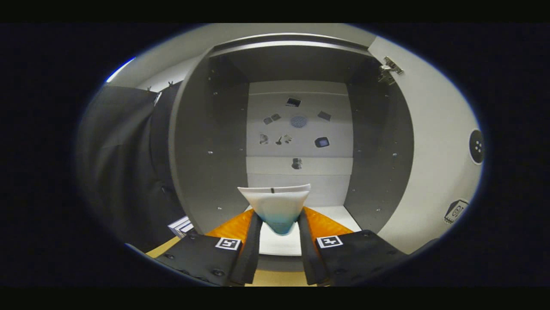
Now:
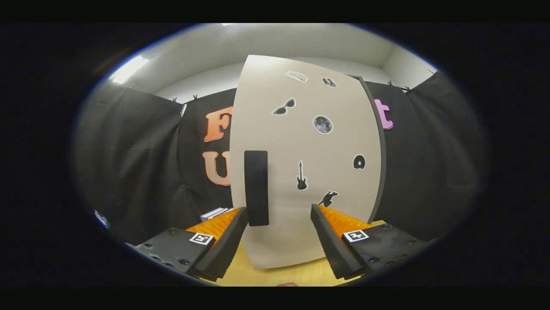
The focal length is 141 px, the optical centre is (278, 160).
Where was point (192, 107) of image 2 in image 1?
[166, 94]
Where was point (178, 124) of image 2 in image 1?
[150, 114]
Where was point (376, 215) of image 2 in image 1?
hidden
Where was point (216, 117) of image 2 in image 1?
hidden
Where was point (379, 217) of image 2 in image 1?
hidden
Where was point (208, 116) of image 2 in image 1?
hidden
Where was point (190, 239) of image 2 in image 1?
on the gripper
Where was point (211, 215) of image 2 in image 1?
[178, 226]
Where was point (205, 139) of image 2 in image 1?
hidden
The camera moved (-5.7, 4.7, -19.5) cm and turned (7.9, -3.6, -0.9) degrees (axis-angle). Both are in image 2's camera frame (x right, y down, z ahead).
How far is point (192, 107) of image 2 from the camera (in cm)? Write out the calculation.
Match in image 1: (166, 94)
Lens distortion: too large to triangulate
Depth ~ 107.9 cm
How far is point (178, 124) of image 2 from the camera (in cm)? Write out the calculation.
Match in image 1: (150, 114)
Lens distortion: too large to triangulate
Depth ~ 104.8 cm
